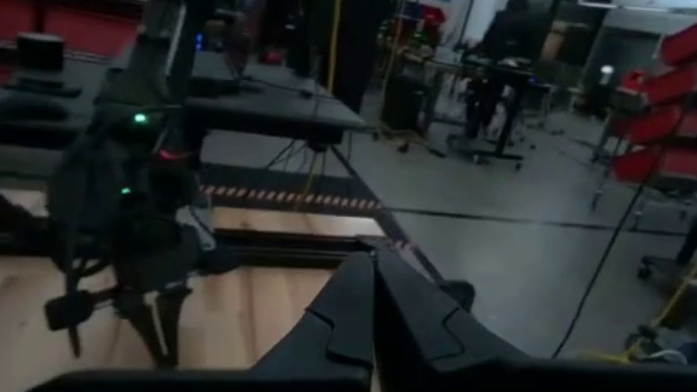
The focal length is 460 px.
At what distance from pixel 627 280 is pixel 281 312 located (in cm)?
296.6

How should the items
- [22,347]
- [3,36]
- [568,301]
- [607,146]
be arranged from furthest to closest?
[607,146]
[568,301]
[3,36]
[22,347]

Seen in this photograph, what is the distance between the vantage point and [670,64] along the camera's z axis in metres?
3.52

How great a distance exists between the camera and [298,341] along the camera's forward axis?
64mm

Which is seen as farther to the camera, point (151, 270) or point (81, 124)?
point (81, 124)

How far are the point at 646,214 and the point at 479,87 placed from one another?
71.03 inches

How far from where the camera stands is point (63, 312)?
1.261 ft

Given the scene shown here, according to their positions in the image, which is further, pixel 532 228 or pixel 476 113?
pixel 476 113

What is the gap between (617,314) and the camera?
2516 mm

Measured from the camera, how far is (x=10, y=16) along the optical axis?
198.6 cm

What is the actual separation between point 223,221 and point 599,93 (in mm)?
5340

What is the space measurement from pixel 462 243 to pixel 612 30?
3509mm

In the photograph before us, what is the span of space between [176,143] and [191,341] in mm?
218

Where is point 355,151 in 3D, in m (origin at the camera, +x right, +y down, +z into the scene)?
(0.055, -0.394, 4.149)

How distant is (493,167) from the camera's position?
4.62 meters

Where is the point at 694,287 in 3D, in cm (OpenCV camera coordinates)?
(180.8, 47.8, 253.3)

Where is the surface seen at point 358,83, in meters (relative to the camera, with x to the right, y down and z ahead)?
(0.071, -0.883, 3.638)

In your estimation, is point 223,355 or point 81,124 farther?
point 81,124

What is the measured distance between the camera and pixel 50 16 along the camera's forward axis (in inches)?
80.23

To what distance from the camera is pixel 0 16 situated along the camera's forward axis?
1.97 m

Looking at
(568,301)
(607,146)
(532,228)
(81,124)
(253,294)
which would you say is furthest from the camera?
(607,146)

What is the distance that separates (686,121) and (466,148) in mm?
1783

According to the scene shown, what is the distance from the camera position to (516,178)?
4426mm
